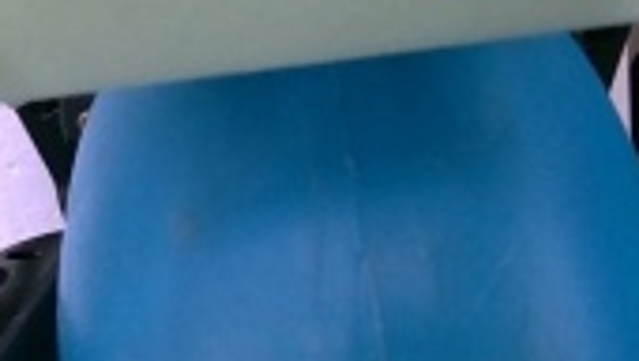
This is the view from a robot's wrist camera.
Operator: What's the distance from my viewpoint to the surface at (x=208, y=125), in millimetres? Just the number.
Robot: 77
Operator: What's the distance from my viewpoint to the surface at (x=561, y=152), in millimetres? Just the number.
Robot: 77
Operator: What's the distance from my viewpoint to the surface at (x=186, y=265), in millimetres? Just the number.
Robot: 72
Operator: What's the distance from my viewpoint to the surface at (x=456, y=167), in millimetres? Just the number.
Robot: 74
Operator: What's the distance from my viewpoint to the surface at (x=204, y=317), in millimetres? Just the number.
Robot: 69
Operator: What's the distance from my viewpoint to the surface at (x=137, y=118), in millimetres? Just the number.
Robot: 80
